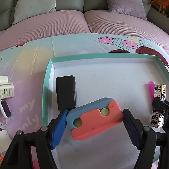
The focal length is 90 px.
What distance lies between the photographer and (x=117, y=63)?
0.212 m

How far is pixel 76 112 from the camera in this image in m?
0.109

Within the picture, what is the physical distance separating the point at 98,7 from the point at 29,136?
3.056 feet

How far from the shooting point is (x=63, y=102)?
0.125 metres

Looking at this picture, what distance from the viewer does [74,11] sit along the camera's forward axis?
0.583 m

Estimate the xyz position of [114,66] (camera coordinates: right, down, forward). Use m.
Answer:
(0.070, -0.043, 0.207)

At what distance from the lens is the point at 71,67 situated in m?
0.204

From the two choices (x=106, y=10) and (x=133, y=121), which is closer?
(x=133, y=121)

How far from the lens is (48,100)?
15.5 cm

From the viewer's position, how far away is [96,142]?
127mm

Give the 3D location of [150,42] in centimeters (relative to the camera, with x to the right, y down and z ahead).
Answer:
(28.4, -19.0, 30.4)

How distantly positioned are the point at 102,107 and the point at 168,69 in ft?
0.930

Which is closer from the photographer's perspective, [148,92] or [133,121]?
[133,121]

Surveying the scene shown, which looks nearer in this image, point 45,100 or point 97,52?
point 45,100

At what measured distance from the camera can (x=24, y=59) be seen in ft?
0.753

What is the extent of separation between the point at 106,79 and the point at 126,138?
123 millimetres

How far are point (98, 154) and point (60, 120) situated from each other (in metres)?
0.090
